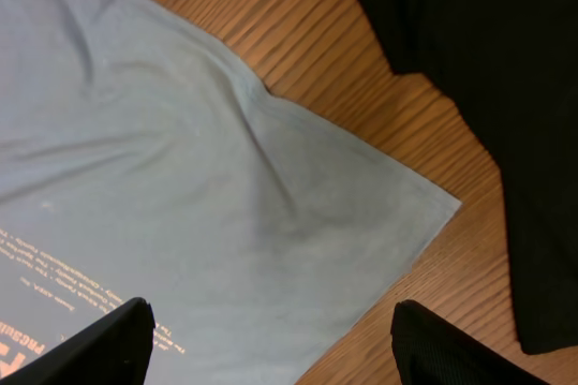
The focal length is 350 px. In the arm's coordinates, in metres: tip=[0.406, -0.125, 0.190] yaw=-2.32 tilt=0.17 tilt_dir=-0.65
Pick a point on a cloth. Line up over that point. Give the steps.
Cloth: pixel (137, 180)
Where the gripper would land: (276, 172)
Offset right in the picture ~ -0.116 m
Offset up in the picture ~ -0.007 m
Picture right, in the arm's axes = (cos(yaw), sin(yaw)) = (cos(-2.32), sin(-2.32)) = (-0.681, -0.732)
Picture up, in the arm's axes = (-sin(yaw), cos(yaw)) = (0.732, -0.681)
Move = offset right * picture right + offset up * picture up = -0.116 * (-0.681, -0.732) + (-0.007) * (0.732, -0.681) = (0.074, 0.090) m
Goal = tip + move = (0.406, -0.125) + (0.074, 0.090) = (0.480, -0.035) m
Length of the move = sqrt(0.074**2 + 0.090**2) = 0.117 m
Already lined up (within 0.02 m)? 0.117 >= 0.02, so no
